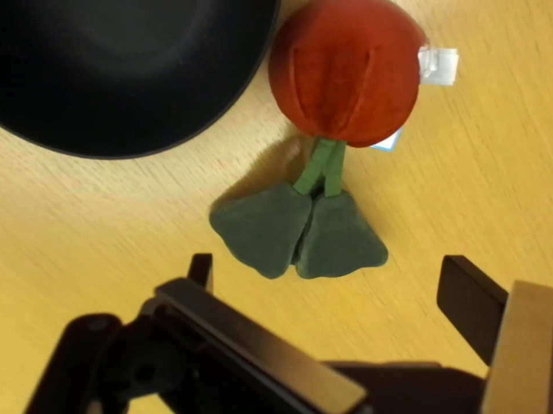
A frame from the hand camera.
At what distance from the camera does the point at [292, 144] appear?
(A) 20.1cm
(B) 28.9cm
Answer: B
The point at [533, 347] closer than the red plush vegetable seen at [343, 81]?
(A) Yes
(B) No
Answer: A
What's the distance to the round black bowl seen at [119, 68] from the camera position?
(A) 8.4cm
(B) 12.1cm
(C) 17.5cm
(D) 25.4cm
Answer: D
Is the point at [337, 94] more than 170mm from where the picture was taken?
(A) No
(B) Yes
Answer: B
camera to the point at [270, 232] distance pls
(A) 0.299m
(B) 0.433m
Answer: A
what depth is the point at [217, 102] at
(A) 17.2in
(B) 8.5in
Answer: B
